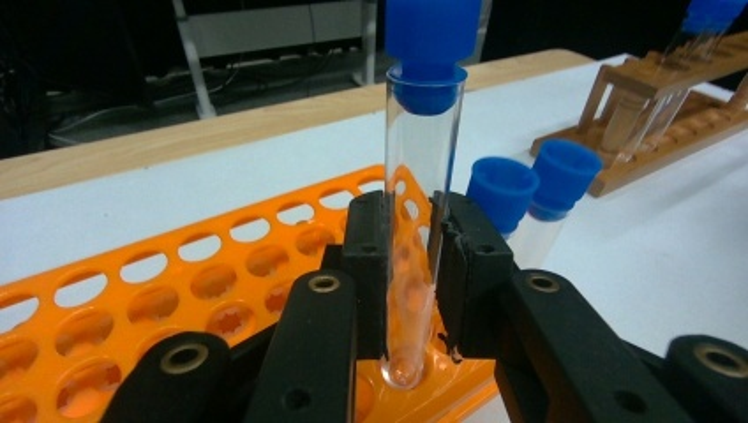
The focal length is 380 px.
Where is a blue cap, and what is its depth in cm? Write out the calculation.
Pixel: (501, 185)
Edge pixels: (470, 180), (526, 206)
Span in pixels = √((526 - 470)² + (206 - 180)²) = 62 px
Real span ≈ 1.5 cm
Distance = focal length × real span / span in pixels = 380 × 1.5 / 62 = 9.2 cm
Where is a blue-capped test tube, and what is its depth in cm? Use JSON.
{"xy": [433, 25], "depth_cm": 5.4}
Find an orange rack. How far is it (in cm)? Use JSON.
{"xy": [203, 277], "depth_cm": 15.5}
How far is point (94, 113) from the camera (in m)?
1.607
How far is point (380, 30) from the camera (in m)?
2.249
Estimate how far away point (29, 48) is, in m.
1.480
